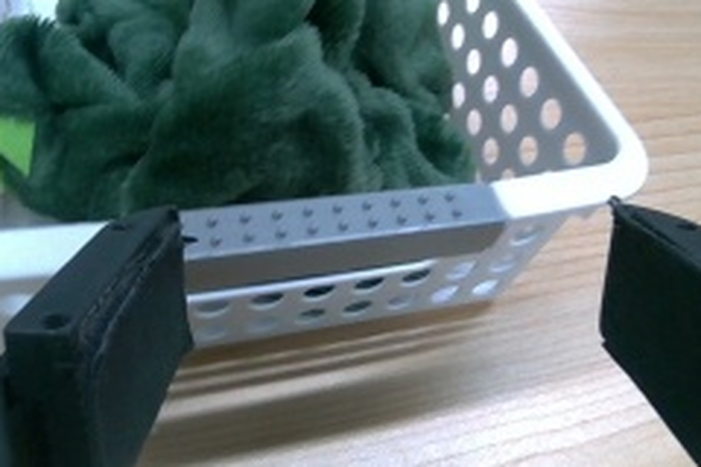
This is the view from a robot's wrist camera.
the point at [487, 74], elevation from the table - 4.9 cm
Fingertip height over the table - 8.5 cm
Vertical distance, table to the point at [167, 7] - 4.3 cm
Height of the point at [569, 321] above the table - 0.0 cm
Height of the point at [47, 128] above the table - 3.0 cm
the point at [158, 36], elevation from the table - 3.8 cm
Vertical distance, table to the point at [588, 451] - 0.0 cm
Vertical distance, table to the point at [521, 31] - 7.0 cm
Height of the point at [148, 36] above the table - 3.7 cm
